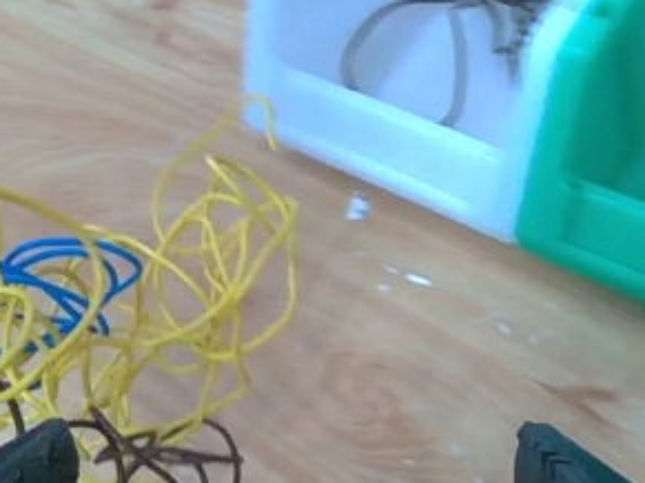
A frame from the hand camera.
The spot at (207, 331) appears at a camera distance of 0.36 m.
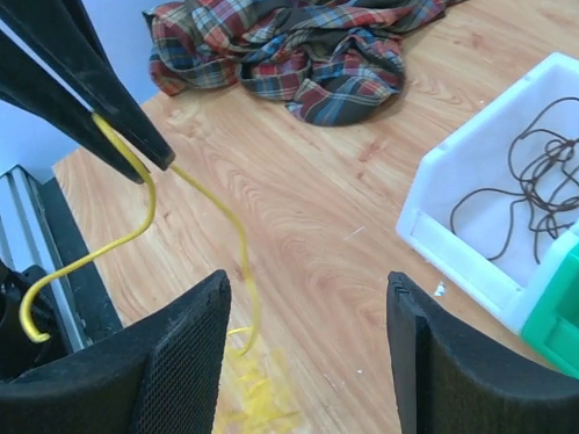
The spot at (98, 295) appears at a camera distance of 0.52 m.
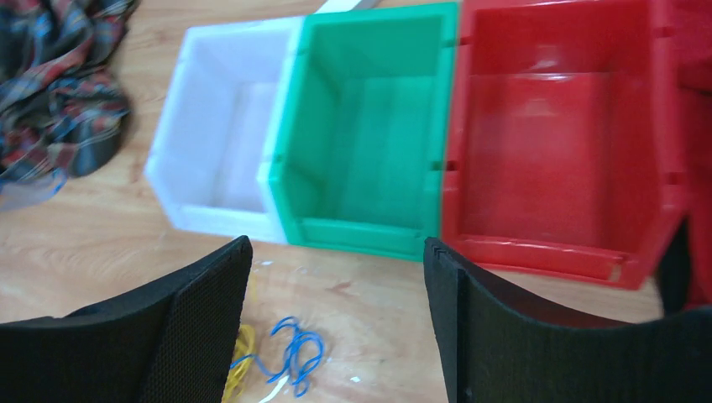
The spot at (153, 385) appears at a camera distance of 0.08 m.
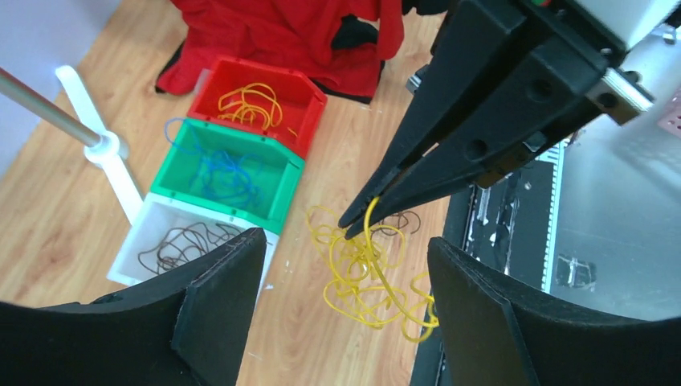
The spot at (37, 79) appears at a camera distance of 0.57 m.
